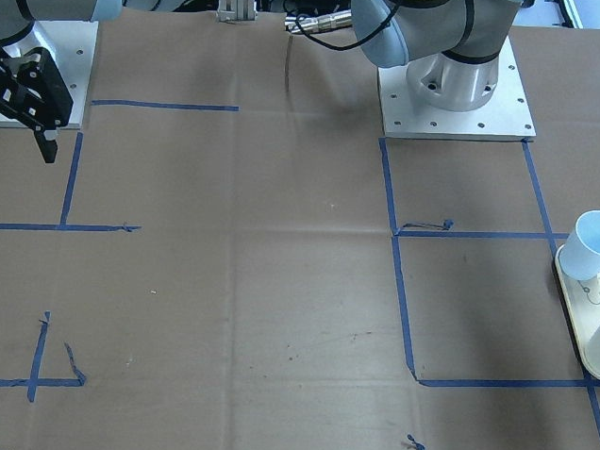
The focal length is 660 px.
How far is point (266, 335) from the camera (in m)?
0.889
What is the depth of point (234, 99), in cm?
110.0
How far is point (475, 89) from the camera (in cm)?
107.5
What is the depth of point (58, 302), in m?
0.903
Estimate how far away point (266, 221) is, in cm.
98.4
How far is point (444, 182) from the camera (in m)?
1.035
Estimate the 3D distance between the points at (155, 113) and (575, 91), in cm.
73.1
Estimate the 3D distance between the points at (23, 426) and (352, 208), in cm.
55.2
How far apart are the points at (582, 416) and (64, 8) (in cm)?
91.0
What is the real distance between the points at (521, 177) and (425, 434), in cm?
46.5
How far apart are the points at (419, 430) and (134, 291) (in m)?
0.425
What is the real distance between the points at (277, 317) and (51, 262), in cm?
33.3
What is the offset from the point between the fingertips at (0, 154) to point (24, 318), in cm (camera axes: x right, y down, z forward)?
-9.4, 16.2, 29.2
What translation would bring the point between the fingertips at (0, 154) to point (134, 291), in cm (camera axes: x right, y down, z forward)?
4.8, 12.7, 32.0
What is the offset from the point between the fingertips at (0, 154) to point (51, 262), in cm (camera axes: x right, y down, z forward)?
-7.5, 8.6, 34.3
